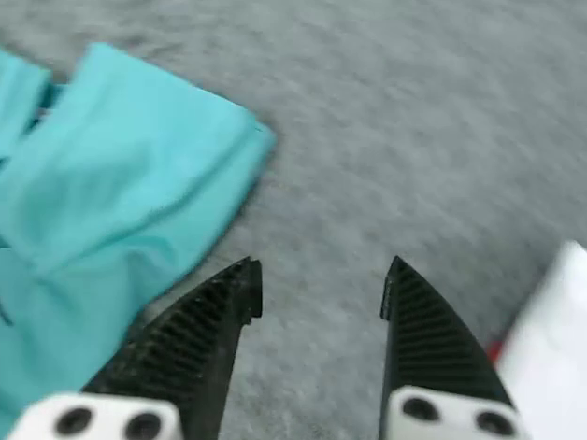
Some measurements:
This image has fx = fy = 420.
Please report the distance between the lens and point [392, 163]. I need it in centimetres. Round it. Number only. 26
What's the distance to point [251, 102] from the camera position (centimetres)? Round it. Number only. 24
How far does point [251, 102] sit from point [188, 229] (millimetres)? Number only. 82
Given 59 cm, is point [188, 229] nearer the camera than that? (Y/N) Y
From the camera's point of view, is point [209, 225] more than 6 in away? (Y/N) Y
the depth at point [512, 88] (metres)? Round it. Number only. 0.26
